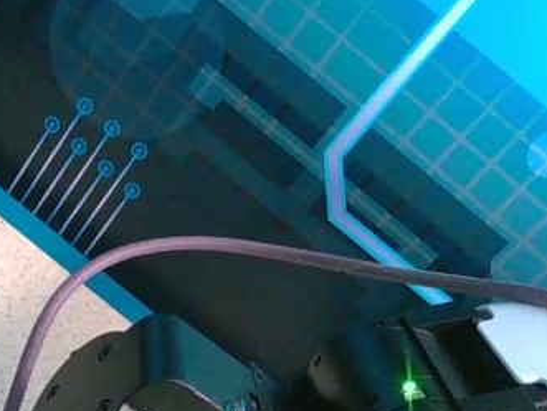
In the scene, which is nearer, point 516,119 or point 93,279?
point 516,119

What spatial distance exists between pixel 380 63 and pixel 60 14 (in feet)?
1.05

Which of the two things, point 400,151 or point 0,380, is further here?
point 400,151

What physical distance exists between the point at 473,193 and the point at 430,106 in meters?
0.09

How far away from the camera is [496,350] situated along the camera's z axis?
0.798ft

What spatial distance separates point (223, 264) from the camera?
0.68 meters

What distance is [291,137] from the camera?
2.116 feet

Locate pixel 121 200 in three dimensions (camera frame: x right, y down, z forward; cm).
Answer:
(-16.4, -0.5, 68.4)

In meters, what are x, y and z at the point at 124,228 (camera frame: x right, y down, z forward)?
(-0.162, 0.025, 0.691)

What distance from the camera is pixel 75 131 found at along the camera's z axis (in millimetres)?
674

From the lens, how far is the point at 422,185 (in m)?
0.64

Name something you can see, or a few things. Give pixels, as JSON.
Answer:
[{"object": "purple cable", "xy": [182, 246]}]

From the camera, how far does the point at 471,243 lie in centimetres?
64.4

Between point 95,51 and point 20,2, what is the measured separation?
0.09m

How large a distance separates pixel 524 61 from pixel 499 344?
420 mm

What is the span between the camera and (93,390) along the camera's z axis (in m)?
0.21

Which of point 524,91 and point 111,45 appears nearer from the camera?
point 524,91

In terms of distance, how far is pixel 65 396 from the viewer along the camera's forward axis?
8.67 inches
